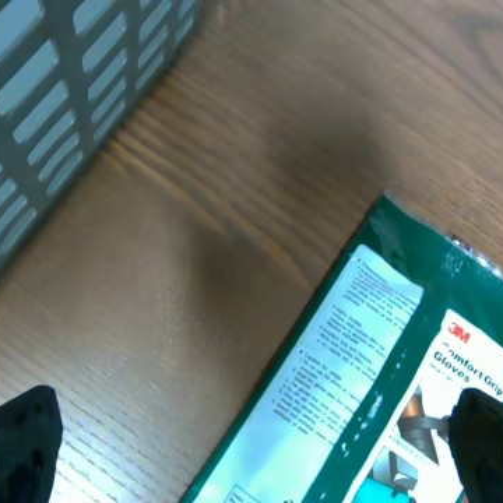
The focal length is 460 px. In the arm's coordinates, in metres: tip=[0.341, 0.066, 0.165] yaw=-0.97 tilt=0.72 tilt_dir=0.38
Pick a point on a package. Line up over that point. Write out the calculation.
Package: pixel (419, 327)
Spot straight below the gripper: (192, 383)
Error right in the picture ≈ 0.137 m
Error up in the picture ≈ 0.033 m
Picture right, in the arm's axes = (cos(yaw), sin(yaw)) = (cos(-0.97), sin(-0.97)) = (0.565, -0.825)
Picture up, in the arm's axes = (-sin(yaw), cos(yaw)) = (0.825, 0.565)
Move = error right * picture right + error up * picture up = 0.137 * (0.565, -0.825) + 0.033 * (0.825, 0.565) = (0.105, -0.094) m
New position = tip + move = (0.341, 0.066) + (0.105, -0.094) = (0.446, -0.028) m
Distance to move = sqrt(0.105^2 + (-0.094)^2) = 0.141 m
Already lined up (within 0.02 m)? 0.141 >= 0.02, so no
